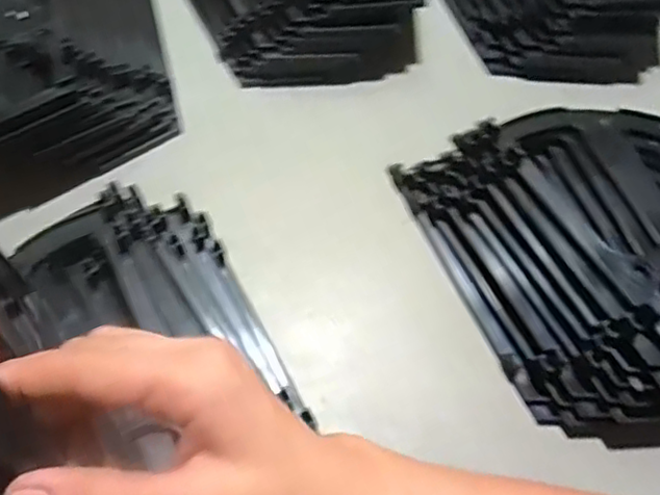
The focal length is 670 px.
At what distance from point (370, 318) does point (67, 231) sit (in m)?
0.263

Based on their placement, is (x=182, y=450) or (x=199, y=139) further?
(x=199, y=139)

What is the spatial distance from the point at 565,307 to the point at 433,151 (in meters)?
0.184

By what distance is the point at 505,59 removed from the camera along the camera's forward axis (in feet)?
2.360

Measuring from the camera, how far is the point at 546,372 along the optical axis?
546mm

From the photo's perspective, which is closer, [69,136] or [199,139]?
[69,136]

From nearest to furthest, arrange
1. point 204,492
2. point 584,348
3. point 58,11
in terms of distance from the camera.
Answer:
point 204,492 < point 584,348 < point 58,11

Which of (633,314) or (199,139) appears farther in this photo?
(199,139)

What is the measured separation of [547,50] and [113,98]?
0.432 metres

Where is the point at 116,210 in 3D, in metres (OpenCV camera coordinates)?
(-0.171, -0.029, 0.519)

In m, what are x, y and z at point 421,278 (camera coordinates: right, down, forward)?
(0.079, 0.027, 0.608)

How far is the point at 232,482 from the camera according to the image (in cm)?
22.8

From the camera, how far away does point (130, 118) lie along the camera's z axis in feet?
1.942

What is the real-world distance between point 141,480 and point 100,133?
42.5cm

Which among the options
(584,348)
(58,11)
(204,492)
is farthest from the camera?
(58,11)

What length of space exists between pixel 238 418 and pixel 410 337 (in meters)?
0.361

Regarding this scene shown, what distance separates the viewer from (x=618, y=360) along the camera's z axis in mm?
527

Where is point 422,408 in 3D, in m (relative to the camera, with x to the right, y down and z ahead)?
(0.071, 0.128, 0.550)

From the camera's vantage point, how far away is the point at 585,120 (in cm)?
62.8

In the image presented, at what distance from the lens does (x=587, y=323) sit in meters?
0.541

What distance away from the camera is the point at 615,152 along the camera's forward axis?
60.8 centimetres

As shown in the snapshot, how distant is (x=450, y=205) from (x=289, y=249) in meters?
0.147

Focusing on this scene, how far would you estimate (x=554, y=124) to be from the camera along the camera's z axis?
2.068ft
